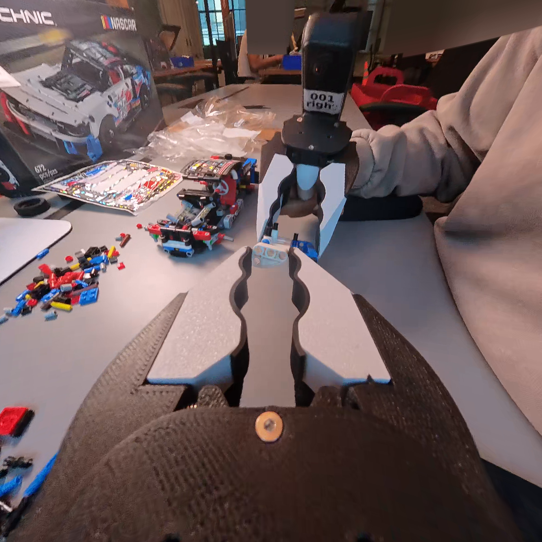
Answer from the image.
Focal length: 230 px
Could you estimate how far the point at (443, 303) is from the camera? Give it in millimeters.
238
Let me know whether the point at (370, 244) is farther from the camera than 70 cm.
No
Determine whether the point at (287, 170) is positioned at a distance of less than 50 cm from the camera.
Yes
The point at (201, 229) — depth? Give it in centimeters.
29.5
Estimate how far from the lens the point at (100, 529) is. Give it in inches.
1.5
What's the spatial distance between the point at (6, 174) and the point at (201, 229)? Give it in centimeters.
40.4
